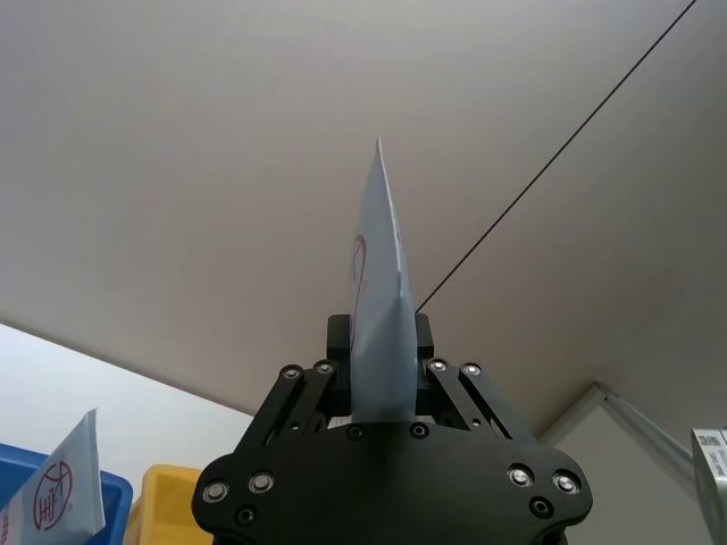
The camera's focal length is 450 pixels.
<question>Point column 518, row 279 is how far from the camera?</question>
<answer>81.7 centimeters</answer>
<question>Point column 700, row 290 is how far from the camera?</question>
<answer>101.1 centimeters</answer>
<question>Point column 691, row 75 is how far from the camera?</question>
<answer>72.8 centimeters</answer>
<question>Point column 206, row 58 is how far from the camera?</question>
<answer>50.3 centimeters</answer>
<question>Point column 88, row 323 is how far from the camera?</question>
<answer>59.9 centimeters</answer>
